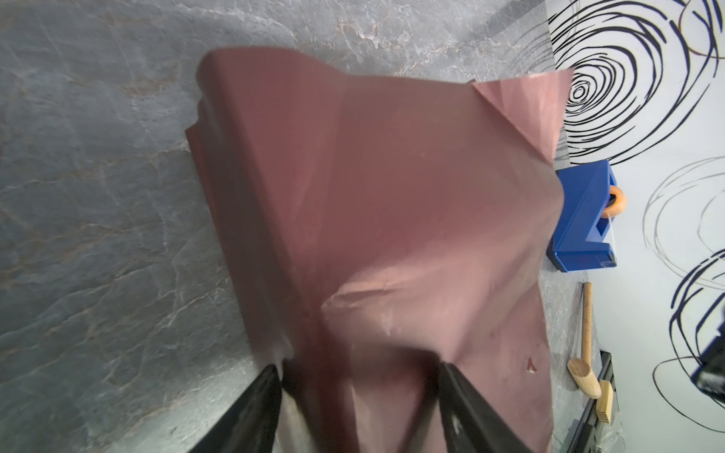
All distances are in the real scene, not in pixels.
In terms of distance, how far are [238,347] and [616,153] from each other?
27.63 inches

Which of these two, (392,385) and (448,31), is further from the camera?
(448,31)

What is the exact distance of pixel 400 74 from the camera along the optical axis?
0.215 meters

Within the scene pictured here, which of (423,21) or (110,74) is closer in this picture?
(110,74)

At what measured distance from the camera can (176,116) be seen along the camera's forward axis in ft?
0.384

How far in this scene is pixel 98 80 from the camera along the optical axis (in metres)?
0.103

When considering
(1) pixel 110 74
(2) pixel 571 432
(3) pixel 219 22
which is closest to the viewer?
(1) pixel 110 74

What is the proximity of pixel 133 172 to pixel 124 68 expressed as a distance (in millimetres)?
42

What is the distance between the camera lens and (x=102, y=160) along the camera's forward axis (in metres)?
0.101

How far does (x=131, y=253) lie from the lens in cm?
10.4

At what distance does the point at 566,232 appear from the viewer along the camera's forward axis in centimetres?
37.6

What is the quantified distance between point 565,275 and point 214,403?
508 millimetres

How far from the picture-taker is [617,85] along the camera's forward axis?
482 mm

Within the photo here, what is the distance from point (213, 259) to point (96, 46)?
3.66 inches

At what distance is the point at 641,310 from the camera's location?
0.497 meters

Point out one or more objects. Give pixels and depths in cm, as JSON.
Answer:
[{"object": "blue tape dispenser", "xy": [585, 219], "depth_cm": 36.7}]

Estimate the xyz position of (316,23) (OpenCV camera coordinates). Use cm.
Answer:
(-2.9, -12.9, 16.8)

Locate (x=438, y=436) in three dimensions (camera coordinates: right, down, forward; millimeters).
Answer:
(29, 72, 94)
